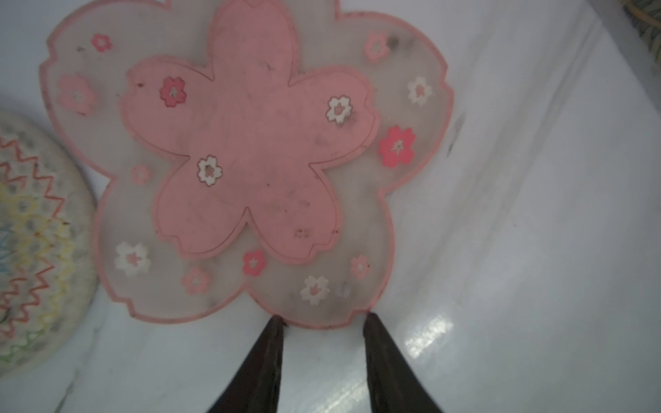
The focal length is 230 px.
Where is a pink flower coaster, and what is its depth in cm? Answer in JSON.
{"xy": [262, 128], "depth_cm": 9.2}
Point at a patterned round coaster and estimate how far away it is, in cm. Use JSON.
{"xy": [67, 283], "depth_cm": 9.4}
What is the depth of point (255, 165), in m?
0.093
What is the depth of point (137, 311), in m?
0.098
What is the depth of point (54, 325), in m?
0.098
